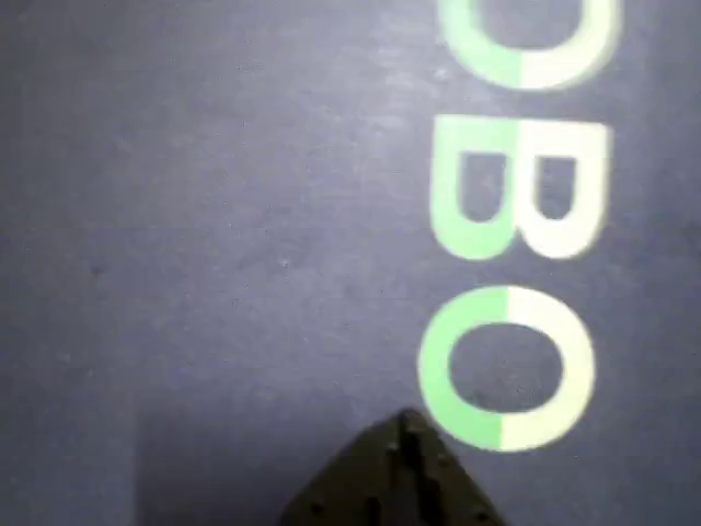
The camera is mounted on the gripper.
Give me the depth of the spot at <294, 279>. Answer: 8.1 cm
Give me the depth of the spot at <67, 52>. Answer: 7.9 cm
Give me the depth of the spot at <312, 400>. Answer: 8.1 cm
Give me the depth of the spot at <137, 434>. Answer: 8.1 cm
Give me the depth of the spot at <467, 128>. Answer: 8.0 cm
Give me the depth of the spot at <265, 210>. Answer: 8.0 cm
